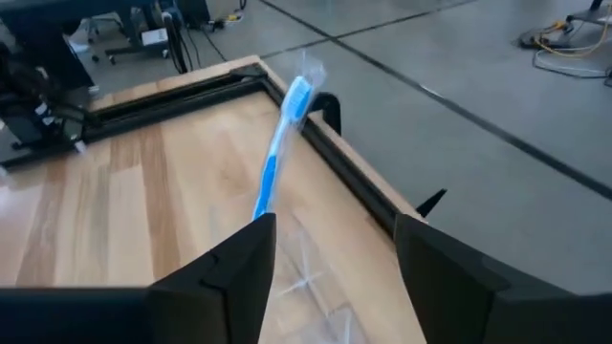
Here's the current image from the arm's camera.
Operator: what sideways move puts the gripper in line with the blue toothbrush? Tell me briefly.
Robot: Estimate: 1.8 centimeters to the left.
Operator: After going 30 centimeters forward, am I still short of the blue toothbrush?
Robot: no
